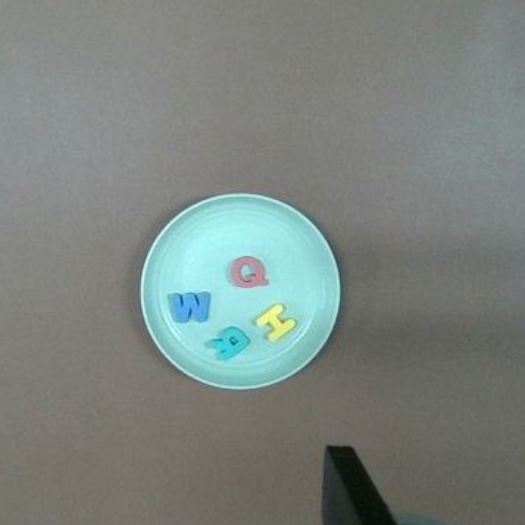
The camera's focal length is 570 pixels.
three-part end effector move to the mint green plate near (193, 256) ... 1 cm to the right, 3 cm up, 43 cm forward
